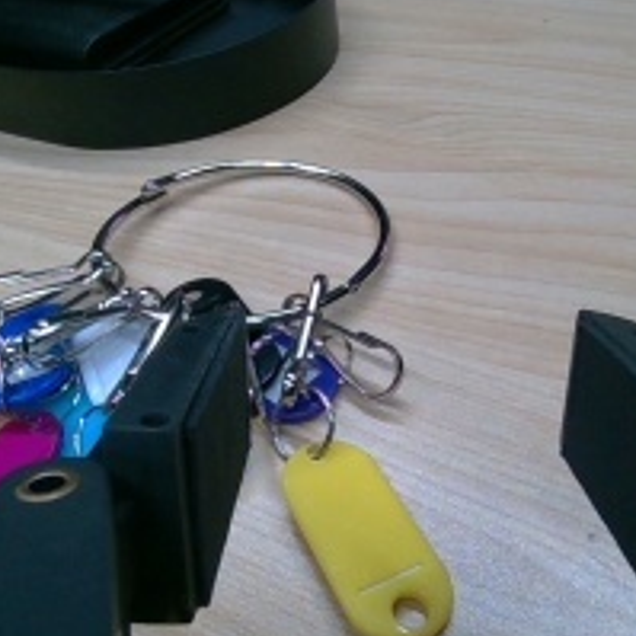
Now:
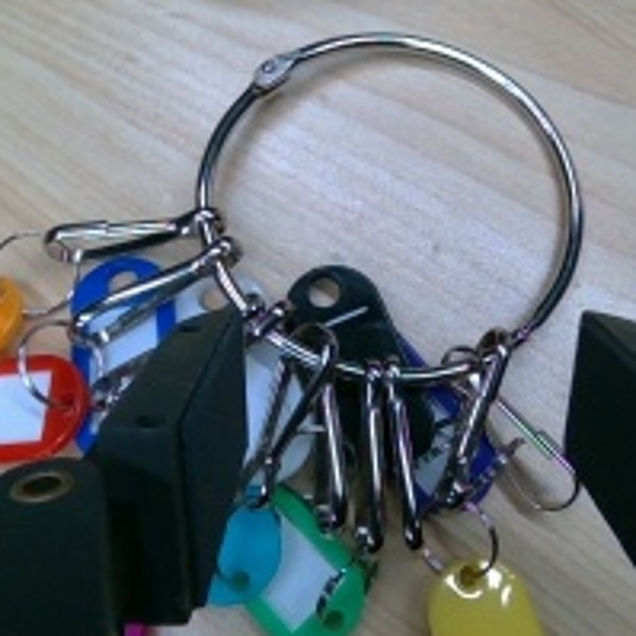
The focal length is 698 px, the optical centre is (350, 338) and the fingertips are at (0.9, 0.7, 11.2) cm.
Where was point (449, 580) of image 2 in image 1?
[297, 456]
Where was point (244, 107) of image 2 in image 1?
[132, 207]
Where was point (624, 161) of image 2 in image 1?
[422, 198]
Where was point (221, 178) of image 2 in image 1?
[114, 250]
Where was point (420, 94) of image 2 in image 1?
[266, 191]
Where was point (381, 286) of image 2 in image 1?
[241, 293]
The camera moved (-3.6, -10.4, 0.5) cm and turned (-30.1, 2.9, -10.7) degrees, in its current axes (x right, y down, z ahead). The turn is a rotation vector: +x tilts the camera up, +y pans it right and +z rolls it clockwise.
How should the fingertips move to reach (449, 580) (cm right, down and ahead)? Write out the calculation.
Match in image 1: (297, 456)
Lens distortion: small
With the camera's turn undone = (297, 456) rotated by (30.1, -2.9, 10.7) degrees = (271, 62)
Shift in y = 62 - 580 = -518 px
Pixels from centre = 62 - 338 = -276 px
Depth = (focal length * move down - pixels from centre * move ahead) / shift = (698 * (-10.4) - (-276) * 0.5) / (-518) = (-7259.2 - (-138)) / (-518) = -7121.2 / (-518) = 13.7 cm
Right of the camera = (x - centre x) * depth / focal length = (449 - 350) * 13.7 / 698 = 1.9 cm
Down from the camera = (y - centre y) * depth / focal length = (580 - 338) * 13.7 / 698 = 4.7 cm
Offset = (right, down, depth) - fingertips = (1.9, 4.7, 13.7) - (0.9, 0.7, 11.2) = (1.0, 4.0, 2.5) cm
Between the fingers? no
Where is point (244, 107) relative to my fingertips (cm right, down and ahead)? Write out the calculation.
Match in image 1: (132, 207)
Lens distortion: small
With the camera's turn undone = (132, 207) rotated by (30.1, -2.9, 10.7) degrees = (95, -333)
Shift in y = -333 - 107 = -440 px
Pixels from centre = -333 - 338 = -671 px
Depth = (focal length * move down - pixels from centre * move ahead) / shift = (698 * (-10.4) - (-671) * 0.5) / (-440) = (-7259.2 - (-335.5)) / (-440) = -6923.7 / (-440) = 15.7 cm
Right of the camera = (x - centre x) * depth / focal length = (244 - 350) * 15.7 / 698 = -2.4 cm
Down from the camera = (y - centre y) * depth / focal length = (107 - 338) * 15.7 / 698 = -5.2 cm
Offset = (right, down, depth) - fingertips = (-2.4, -5.2, 15.7) - (0.9, 0.7, 11.2) = (-3.3, -5.9, 4.5) cm
Between the fingers? no
